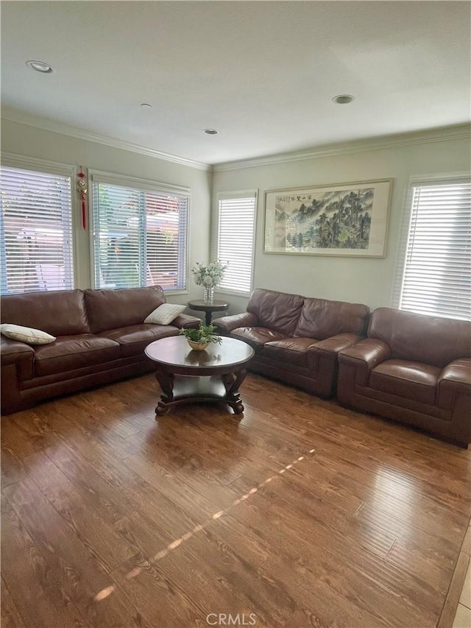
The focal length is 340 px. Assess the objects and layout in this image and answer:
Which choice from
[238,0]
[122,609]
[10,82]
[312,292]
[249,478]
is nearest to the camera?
[122,609]

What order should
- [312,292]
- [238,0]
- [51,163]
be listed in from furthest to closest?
[312,292], [51,163], [238,0]

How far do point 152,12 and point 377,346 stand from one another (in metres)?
3.18

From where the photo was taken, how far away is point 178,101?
118 inches

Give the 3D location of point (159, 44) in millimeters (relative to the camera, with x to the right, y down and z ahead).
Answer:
(-481, -1700, 2156)

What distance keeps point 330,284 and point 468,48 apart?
2.65 meters

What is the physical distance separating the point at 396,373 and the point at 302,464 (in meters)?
1.24

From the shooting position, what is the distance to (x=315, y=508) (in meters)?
2.03

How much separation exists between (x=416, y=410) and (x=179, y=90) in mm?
3305

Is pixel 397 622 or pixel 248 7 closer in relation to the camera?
pixel 397 622

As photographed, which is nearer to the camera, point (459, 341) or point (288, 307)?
point (459, 341)

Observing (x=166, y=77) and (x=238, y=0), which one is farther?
(x=166, y=77)

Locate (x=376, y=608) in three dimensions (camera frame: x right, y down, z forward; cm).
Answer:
(61, 127, 147)

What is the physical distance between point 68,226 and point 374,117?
11.3 feet

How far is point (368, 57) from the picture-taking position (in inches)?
86.6

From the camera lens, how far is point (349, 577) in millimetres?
1606

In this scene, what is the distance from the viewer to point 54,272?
399 cm

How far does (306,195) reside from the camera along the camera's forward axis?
447 centimetres

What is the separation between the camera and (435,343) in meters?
3.34

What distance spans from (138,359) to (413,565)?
2954 mm

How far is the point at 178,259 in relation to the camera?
5.34m

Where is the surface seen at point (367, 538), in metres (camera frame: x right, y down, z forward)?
(0.71, 1.20, 1.83)

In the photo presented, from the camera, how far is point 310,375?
3.55m
